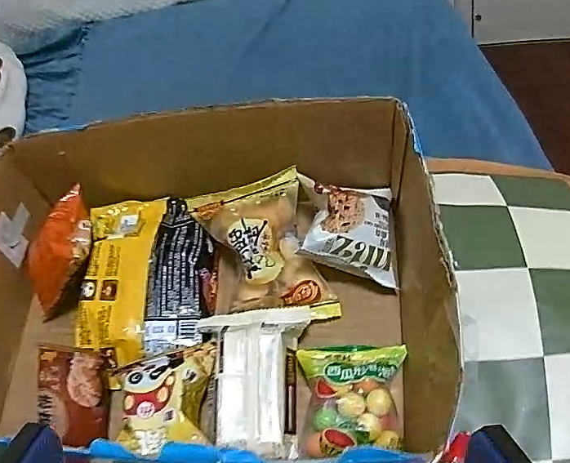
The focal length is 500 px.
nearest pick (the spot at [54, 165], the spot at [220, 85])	the spot at [54, 165]
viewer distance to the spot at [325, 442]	28.9cm
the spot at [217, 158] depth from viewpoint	40.1cm
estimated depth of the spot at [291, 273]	36.5cm
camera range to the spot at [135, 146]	39.5cm
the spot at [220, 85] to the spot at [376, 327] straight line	94.7cm
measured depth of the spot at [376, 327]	36.3cm
